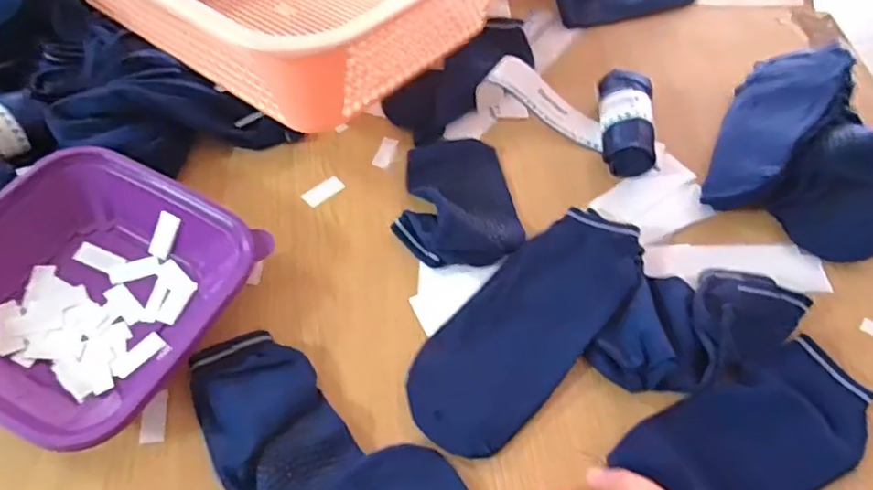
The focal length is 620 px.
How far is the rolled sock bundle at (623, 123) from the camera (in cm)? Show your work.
Edges: (623, 70), (631, 177)
Real size: about 9.7 cm
Size in pixels = sqrt((631 - 623)^2 + (177 - 70)^2) = 107 px
Distance from the camera = focal length * real size / size in pixels = 620 * 9.7 / 107 = 56.2 cm
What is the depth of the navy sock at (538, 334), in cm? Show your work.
Edges: (632, 226), (432, 441)
Real size: about 21.2 cm
Size in pixels = sqrt((632 - 432)^2 + (441 - 226)^2) = 294 px
Distance from the camera = focal length * real size / size in pixels = 620 * 21.2 / 294 = 44.7 cm
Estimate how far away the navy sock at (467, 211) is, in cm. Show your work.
Edges: (391, 228), (524, 228)
Real size: about 10.8 cm
Size in pixels = 524 - 391 = 133 px
Distance from the camera = focal length * real size / size in pixels = 620 * 10.8 / 133 = 50.3 cm
